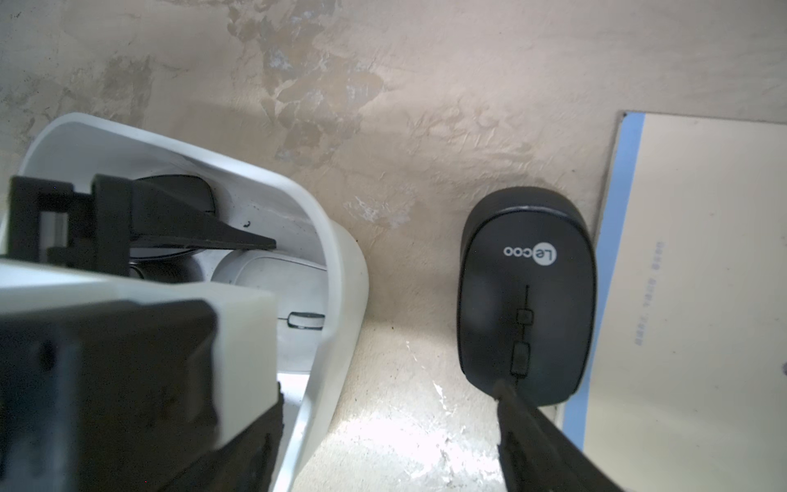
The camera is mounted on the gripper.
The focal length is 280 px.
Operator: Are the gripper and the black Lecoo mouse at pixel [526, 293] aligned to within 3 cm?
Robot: No.
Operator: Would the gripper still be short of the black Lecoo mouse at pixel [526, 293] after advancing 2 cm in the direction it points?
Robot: Yes.
